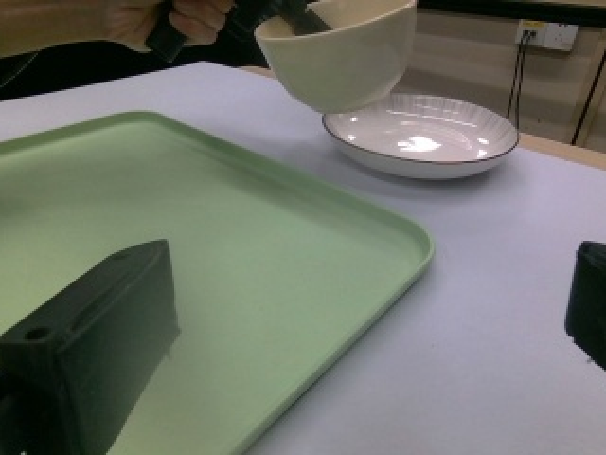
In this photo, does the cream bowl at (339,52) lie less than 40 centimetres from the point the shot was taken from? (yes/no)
Yes.
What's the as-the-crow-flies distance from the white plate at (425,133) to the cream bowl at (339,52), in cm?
Roughly 18.9 centimetres.
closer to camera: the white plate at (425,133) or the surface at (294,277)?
The surface at (294,277).
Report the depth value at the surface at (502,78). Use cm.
Roughly 142.7 centimetres.
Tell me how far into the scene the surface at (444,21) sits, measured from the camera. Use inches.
Roughly 58.4 inches.
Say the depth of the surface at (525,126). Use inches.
Roughly 56.8 inches.
